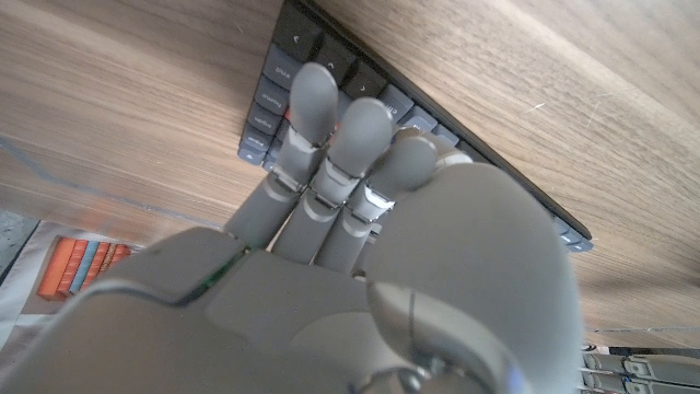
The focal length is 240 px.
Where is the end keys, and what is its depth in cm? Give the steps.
Location: (287, 66)
Edges: (271, 80), (288, 56)
Span in pixels = √((288 - 271)² + (80 - 56)²) = 29 px
Physical span ≈ 1.5 cm
Depth = focal length × physical span / span in pixels = 240 × 1.5 / 29 = 12.4 cm
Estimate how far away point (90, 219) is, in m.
0.450
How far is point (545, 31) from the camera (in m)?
0.112
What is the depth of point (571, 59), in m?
0.119
